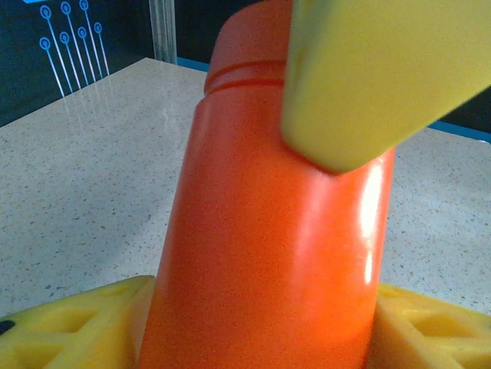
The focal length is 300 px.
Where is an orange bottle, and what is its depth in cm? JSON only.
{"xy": [268, 276], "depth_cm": 5.4}
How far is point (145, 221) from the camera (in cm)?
31.8
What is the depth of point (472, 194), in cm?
40.2
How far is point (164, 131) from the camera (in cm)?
45.1
